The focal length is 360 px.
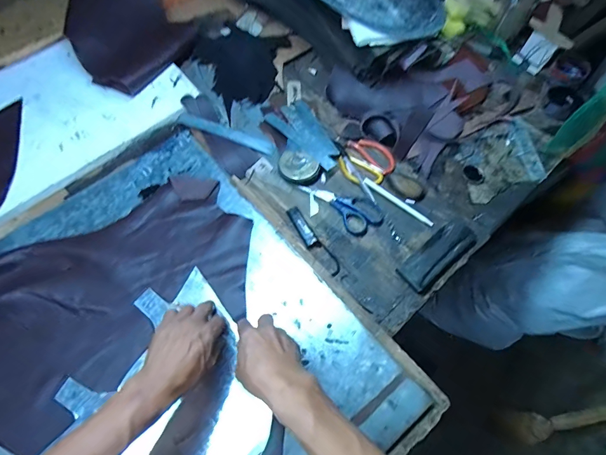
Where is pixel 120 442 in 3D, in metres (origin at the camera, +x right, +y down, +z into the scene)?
(-0.181, 0.214, 0.355)

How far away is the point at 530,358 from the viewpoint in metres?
1.25

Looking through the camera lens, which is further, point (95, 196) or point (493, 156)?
point (493, 156)

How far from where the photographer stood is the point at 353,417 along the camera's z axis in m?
0.47

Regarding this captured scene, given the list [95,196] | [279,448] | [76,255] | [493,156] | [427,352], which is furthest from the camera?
[427,352]

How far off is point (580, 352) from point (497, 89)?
3.455 feet

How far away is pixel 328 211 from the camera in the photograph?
644mm

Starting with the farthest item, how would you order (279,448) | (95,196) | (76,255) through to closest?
(95,196) → (76,255) → (279,448)

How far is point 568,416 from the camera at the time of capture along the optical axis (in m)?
1.24

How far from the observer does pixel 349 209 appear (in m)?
0.64

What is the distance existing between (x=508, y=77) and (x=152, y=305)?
868 millimetres

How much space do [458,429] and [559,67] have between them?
3.496 feet

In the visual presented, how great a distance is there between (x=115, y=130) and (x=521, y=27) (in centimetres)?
87.5

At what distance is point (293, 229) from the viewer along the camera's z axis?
0.62m

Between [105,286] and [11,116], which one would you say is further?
[11,116]

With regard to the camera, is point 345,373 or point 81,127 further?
point 81,127

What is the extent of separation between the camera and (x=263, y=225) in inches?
24.00

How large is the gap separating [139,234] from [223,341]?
0.24 meters

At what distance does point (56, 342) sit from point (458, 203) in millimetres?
706

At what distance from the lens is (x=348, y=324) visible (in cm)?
52.6

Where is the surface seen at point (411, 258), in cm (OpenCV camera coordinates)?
(18.2, 5.2, 59.8)

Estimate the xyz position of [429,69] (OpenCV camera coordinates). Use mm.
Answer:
(279, -349, 790)

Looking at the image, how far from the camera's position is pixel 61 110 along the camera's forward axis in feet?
2.24
